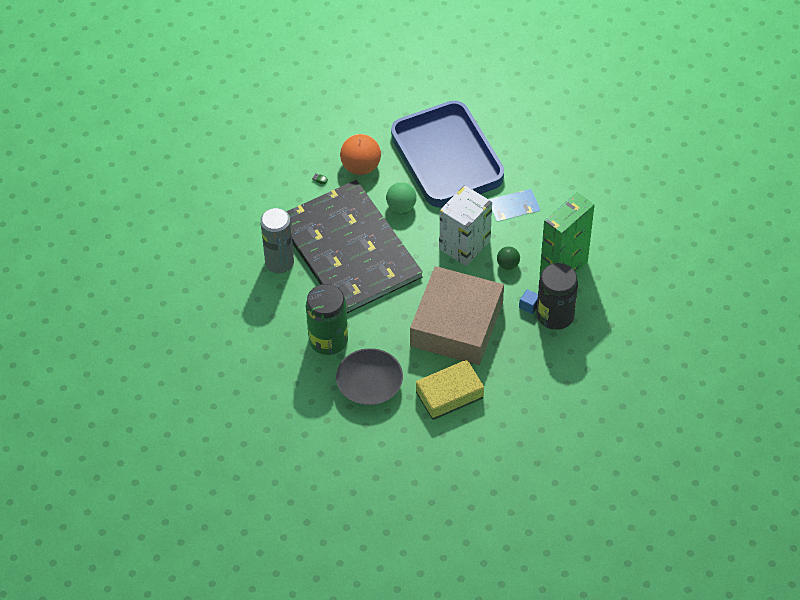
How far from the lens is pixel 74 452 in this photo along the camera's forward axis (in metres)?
3.311

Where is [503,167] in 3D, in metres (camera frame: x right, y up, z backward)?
(0.195, 0.249, -3.627)

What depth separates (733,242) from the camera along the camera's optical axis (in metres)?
3.552

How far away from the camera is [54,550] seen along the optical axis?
3.203 meters

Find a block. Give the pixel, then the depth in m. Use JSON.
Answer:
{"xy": [528, 301], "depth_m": 3.447}

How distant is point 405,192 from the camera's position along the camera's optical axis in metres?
3.558

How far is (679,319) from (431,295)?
0.448 meters

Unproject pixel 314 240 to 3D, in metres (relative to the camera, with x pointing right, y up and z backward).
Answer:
(-0.157, 0.109, -3.544)

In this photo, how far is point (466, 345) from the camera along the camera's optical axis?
11.040 ft

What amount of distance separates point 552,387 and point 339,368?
374 millimetres

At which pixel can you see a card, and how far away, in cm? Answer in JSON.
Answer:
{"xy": [514, 205], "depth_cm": 360.6}

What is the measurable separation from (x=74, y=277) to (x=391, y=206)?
1.953 ft

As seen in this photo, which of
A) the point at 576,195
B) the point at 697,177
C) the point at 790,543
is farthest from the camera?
the point at 697,177

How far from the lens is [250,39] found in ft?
12.642

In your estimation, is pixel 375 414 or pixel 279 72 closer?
pixel 375 414

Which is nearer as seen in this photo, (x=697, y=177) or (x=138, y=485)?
(x=138, y=485)

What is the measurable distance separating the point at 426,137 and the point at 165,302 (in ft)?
1.995

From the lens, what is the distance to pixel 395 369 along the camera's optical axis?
338.1cm

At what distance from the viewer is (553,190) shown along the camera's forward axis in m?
3.626
